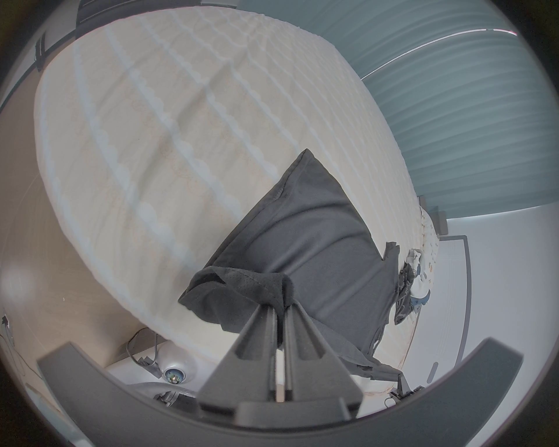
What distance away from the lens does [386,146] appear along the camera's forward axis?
62.4 centimetres

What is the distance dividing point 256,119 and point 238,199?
13.7cm

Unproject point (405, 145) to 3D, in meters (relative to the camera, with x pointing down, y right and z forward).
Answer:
(-0.744, 1.202, 1.071)

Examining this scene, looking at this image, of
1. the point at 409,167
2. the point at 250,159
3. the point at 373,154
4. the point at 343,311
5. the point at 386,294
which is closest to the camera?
the point at 250,159

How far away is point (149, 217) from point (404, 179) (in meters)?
1.176

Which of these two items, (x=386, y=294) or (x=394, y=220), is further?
(x=394, y=220)

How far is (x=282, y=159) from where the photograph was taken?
22.5 cm

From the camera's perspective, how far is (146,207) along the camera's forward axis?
0.395 ft

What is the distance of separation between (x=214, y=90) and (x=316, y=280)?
330 mm

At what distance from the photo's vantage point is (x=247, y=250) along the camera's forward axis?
17.2 centimetres

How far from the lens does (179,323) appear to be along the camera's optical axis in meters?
0.125

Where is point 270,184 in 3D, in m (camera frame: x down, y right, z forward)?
(-0.056, -0.011, 0.208)

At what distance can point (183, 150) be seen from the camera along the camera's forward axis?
5.73 inches

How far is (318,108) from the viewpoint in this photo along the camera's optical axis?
1.009 ft

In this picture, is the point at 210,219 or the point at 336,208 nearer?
the point at 210,219

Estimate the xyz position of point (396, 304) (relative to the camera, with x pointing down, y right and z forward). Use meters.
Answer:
(0.342, 0.499, 0.492)

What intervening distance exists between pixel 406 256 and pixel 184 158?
91.5cm

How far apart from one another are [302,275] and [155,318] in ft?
0.634

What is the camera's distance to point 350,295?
0.282 m

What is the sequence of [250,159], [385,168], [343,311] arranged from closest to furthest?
[250,159], [343,311], [385,168]

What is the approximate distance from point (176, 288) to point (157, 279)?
0.022 metres

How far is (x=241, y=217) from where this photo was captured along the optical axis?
17.9 cm
